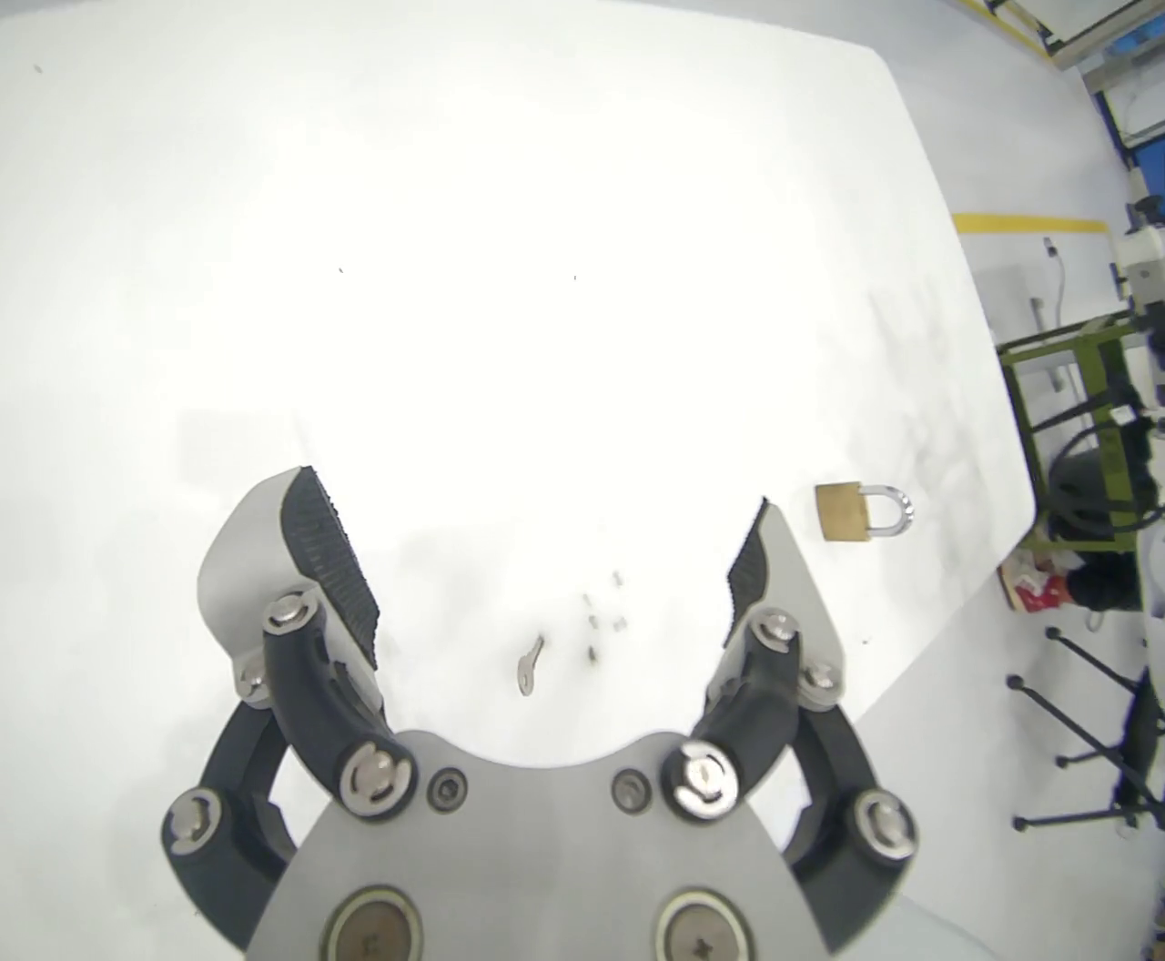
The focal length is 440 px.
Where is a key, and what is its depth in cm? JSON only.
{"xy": [528, 664], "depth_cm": 23.3}
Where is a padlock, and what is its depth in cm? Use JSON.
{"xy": [840, 515], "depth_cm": 32.0}
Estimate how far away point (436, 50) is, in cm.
24.3
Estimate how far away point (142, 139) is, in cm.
18.2
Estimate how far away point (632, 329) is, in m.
0.280
